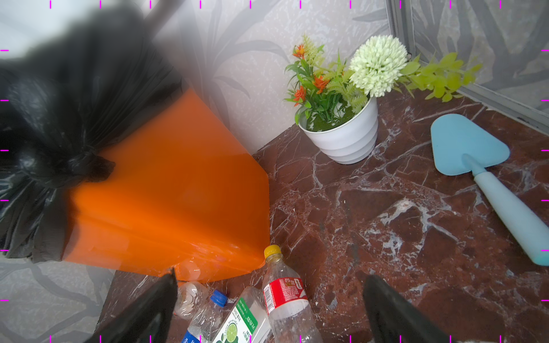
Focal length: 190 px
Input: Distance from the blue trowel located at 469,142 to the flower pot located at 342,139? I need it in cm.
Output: 17.1cm
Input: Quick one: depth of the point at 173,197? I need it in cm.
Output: 23.7cm
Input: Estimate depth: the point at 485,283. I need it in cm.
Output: 20.8cm
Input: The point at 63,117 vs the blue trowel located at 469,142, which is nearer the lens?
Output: The point at 63,117
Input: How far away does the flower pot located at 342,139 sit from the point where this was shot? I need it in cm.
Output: 30.5cm
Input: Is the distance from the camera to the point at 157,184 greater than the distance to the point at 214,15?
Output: Nope
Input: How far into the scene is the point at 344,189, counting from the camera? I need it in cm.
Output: 35.6cm
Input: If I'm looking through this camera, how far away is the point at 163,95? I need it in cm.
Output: 26.5cm
